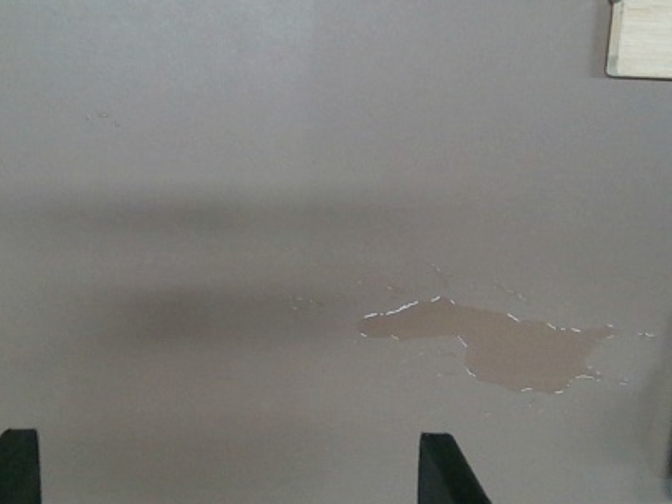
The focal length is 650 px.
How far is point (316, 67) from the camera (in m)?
0.521
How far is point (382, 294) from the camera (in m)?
0.561
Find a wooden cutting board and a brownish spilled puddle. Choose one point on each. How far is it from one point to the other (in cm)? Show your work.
Wooden cutting board: at (662, 35), depth ≈ 53.4 cm
Brownish spilled puddle: at (511, 353), depth ≈ 58.2 cm
Offset in the image plane ≈ 29.8 cm
Depth offset = 58.2 − 53.4 = 4.8 cm
Straight-line distance = √(offset in the image plane² + depth offset²) = √(29.8² + 4.8²) = 30.2 cm
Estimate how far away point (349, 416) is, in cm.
58.0
